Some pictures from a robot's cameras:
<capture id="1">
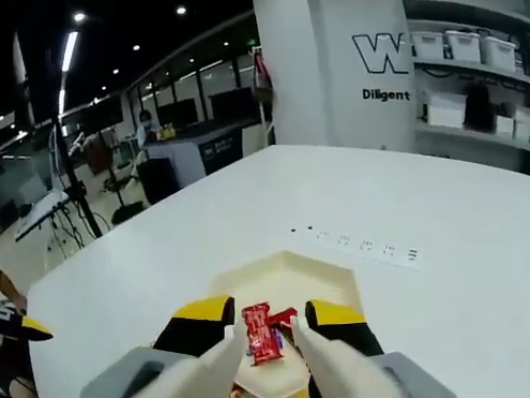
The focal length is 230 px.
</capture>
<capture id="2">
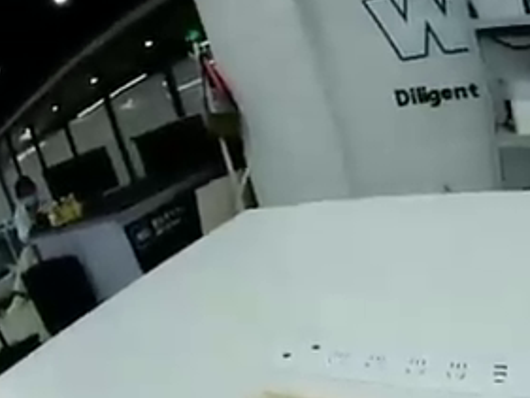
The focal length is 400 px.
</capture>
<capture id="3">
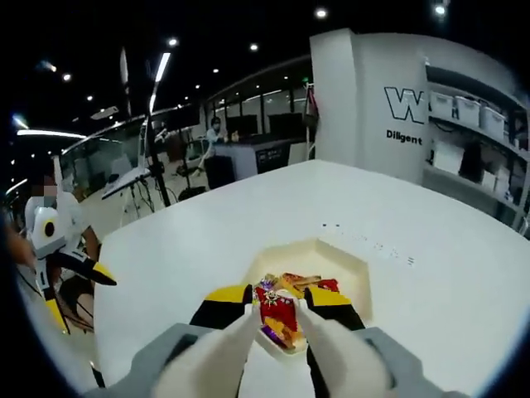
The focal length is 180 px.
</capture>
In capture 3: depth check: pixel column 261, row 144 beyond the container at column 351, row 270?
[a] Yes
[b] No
[a] Yes
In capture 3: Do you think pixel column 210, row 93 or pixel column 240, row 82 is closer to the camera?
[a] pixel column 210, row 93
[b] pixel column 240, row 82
[b] pixel column 240, row 82
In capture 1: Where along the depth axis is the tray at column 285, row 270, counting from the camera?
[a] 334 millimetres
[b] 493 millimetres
[a] 334 millimetres
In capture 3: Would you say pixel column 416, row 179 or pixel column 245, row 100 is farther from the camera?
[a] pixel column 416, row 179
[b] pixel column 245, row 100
[b] pixel column 245, row 100
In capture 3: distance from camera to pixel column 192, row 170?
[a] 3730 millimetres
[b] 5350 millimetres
[a] 3730 millimetres
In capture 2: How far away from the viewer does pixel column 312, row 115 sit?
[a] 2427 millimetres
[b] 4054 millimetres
[a] 2427 millimetres
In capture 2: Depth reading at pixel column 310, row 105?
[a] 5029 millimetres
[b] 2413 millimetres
[b] 2413 millimetres
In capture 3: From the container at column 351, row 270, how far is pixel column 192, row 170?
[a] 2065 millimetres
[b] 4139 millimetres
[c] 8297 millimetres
[b] 4139 millimetres
